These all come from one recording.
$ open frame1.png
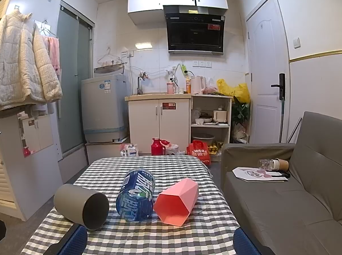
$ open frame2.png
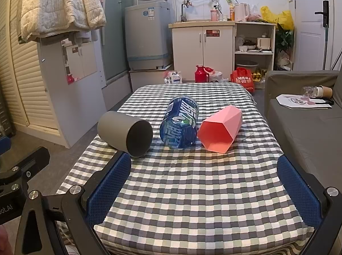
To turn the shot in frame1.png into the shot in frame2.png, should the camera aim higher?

no

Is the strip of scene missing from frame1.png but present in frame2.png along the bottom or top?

bottom

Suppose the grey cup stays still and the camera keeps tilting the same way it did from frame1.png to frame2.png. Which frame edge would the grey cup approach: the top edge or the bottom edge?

the top edge

